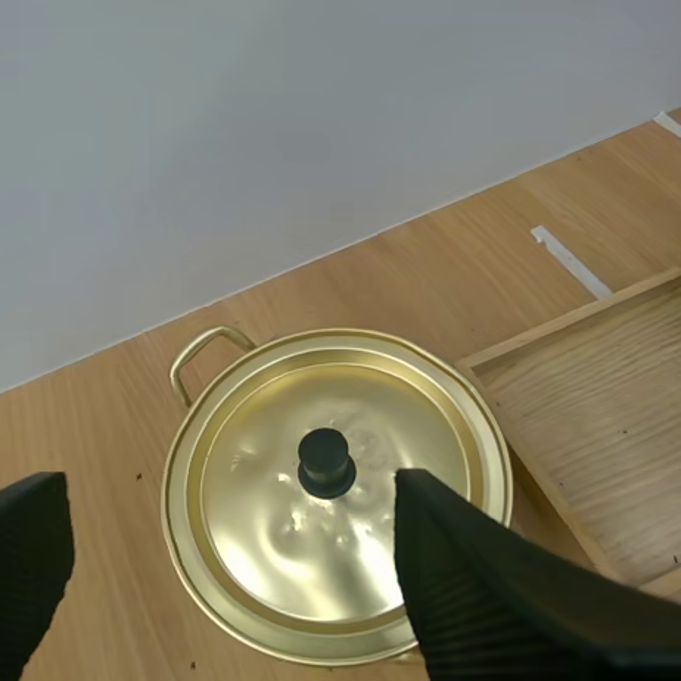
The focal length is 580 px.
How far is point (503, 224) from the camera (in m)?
0.456
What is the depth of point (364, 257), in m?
0.461
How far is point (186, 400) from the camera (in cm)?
32.5
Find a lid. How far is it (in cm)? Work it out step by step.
Location: (298, 547)
Opposite edges: (223, 627), (435, 356)
Apparent size = sqrt((435 - 223)^2 + (627 - 356)^2) = 344 px
Real size: about 16.9 cm
Distance = focal length * real size / apparent size = 580 * 16.9 / 344 = 28.5 cm
